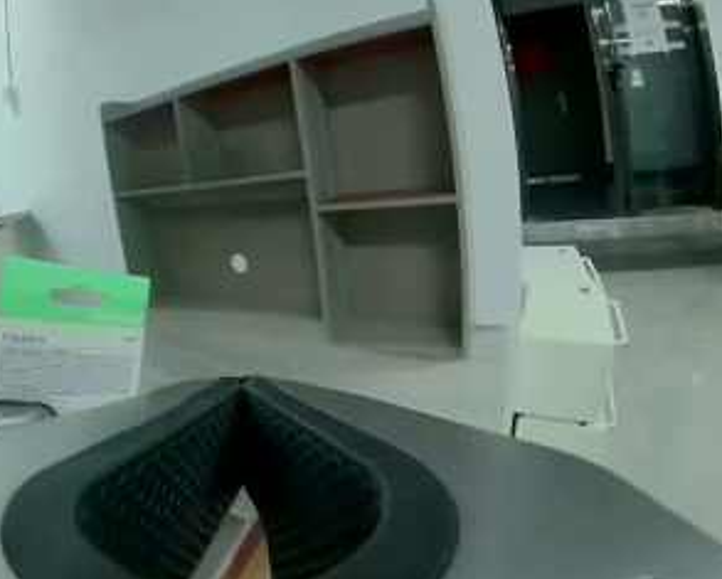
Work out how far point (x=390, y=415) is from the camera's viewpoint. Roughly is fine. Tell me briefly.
Relative to the camera, point (x=390, y=415) sits at a depth of 93 mm.
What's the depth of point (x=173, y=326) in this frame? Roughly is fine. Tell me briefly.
Along the camera's viewing axis, point (x=173, y=326) is 803 mm out.
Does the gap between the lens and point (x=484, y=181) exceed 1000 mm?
no
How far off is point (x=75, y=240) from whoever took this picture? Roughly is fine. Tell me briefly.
The distance between the lens and point (x=75, y=240) is 1108 mm.
